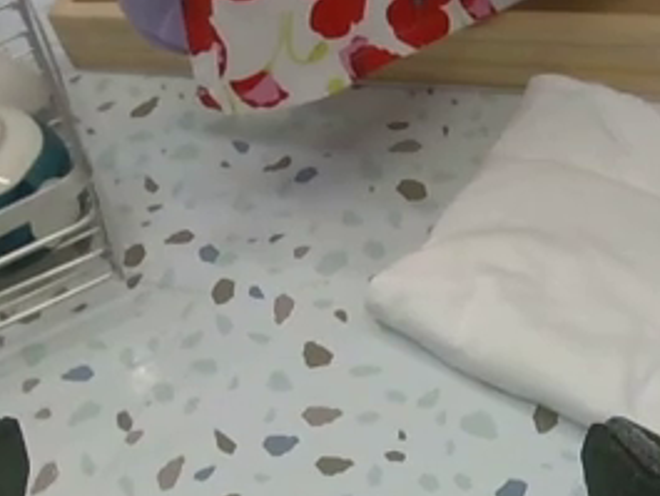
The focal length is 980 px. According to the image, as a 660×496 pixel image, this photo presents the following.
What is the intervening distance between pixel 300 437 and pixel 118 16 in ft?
1.141

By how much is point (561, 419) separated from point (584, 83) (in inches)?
9.07

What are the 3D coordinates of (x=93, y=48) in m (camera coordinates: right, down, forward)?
(-0.175, -0.146, 0.729)

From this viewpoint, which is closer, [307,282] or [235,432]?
[235,432]

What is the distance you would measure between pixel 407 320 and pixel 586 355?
0.307 feet

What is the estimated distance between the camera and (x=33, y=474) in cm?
52.4

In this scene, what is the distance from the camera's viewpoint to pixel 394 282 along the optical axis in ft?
1.705

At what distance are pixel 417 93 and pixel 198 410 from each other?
0.863ft

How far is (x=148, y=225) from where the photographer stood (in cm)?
62.9

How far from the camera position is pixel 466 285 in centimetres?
51.2

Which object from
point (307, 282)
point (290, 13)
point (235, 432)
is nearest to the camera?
point (290, 13)

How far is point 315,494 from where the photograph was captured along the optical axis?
0.483 m

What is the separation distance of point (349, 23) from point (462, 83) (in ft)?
0.522

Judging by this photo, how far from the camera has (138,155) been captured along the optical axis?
675 mm

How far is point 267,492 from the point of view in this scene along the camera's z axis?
0.489 metres

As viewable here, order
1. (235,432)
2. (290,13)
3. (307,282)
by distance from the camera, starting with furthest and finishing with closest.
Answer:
(307,282) → (235,432) → (290,13)

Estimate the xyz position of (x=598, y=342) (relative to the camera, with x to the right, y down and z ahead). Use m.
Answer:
(0.131, 0.047, 0.479)

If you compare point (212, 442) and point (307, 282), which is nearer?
point (212, 442)

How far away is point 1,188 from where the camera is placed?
1.837 feet

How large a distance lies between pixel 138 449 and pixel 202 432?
1.44 inches

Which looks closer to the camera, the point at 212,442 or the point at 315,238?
the point at 212,442

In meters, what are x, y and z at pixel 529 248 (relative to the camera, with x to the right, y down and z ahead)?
(0.106, 0.001, 0.528)

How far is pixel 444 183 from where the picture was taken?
1.977 ft
